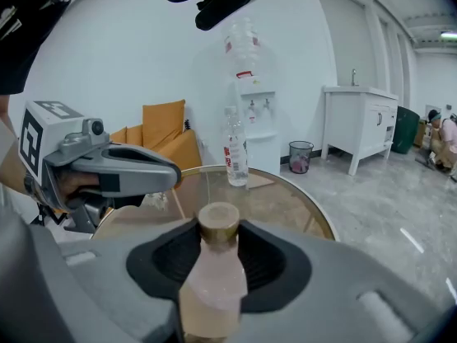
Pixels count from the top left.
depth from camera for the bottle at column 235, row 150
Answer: ~0.333 m
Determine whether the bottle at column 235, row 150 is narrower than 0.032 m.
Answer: no
